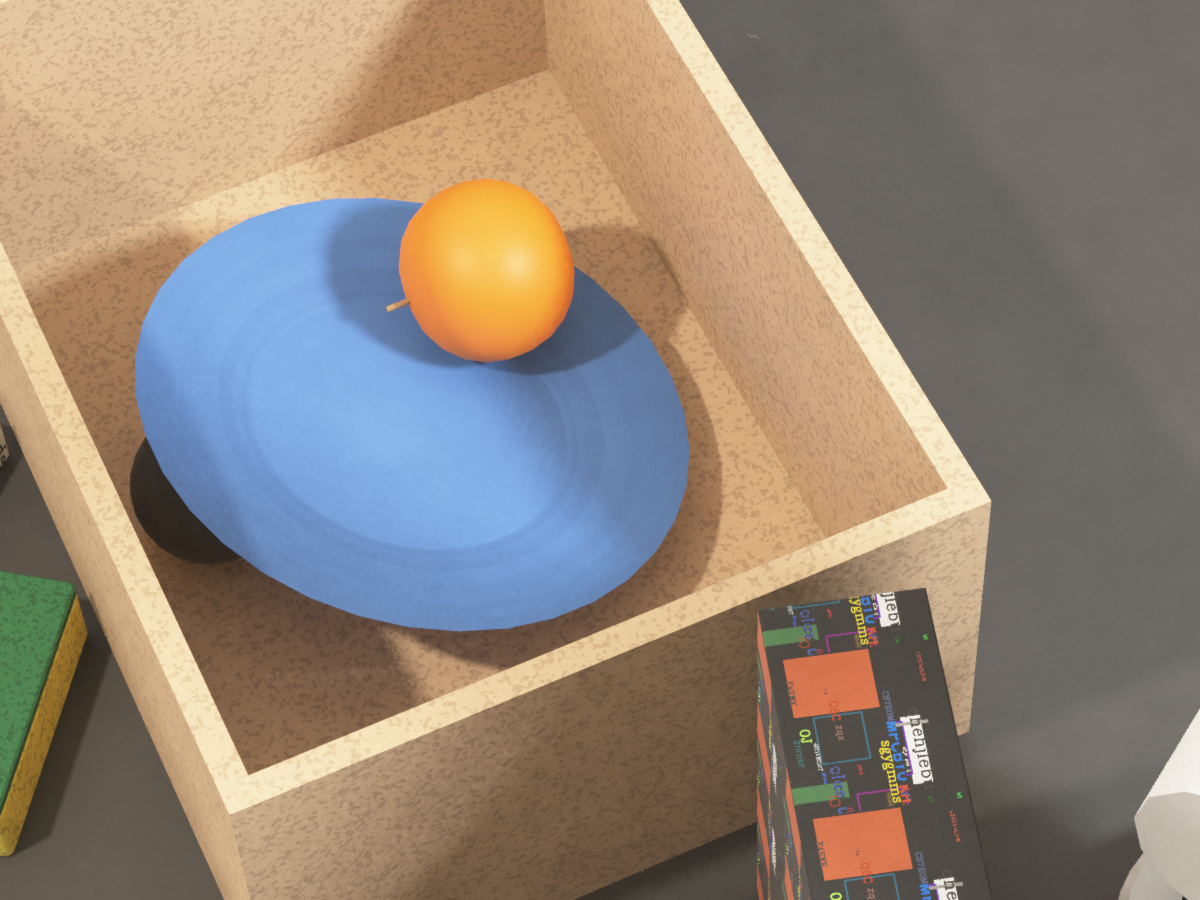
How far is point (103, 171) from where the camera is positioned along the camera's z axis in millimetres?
1626

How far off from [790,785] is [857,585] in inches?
5.21

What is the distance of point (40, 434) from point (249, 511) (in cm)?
8.7

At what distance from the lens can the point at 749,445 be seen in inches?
62.45

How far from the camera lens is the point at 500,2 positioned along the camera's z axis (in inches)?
65.12

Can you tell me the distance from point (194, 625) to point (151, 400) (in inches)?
4.04

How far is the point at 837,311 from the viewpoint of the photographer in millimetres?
1419

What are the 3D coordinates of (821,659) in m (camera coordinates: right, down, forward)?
(0.076, 0.072, 1.288)

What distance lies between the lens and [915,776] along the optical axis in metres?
1.261

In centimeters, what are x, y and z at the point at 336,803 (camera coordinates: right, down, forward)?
(-9.4, 12.6, 133.2)

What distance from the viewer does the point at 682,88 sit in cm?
150.6

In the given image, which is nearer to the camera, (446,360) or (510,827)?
(510,827)

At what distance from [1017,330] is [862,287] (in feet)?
0.231

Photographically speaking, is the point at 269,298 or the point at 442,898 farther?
the point at 269,298

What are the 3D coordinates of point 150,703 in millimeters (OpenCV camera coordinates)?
(-175, 99, 1455)

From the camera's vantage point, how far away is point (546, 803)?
4.594 feet

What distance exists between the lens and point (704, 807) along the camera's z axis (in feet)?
4.788

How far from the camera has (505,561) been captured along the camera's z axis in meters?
1.503

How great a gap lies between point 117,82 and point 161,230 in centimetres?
9.6

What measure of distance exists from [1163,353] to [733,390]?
18.6cm
